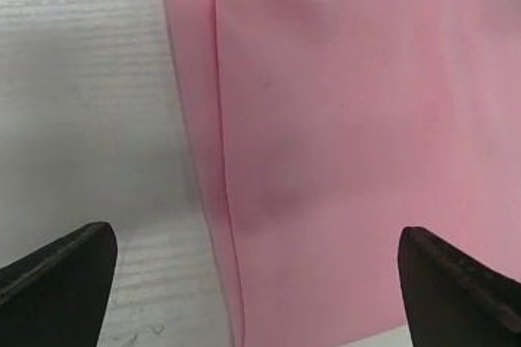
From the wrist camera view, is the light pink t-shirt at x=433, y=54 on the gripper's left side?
no
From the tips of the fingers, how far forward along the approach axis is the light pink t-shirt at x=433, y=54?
10.6 cm
